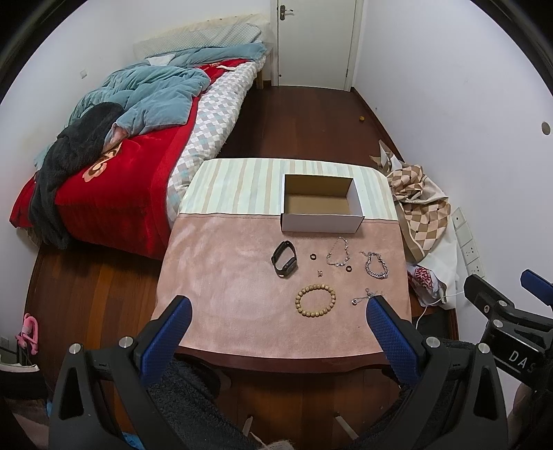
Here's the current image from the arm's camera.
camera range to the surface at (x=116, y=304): 0.782 m
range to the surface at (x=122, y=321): 0.745 m
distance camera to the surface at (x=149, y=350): 0.062 m
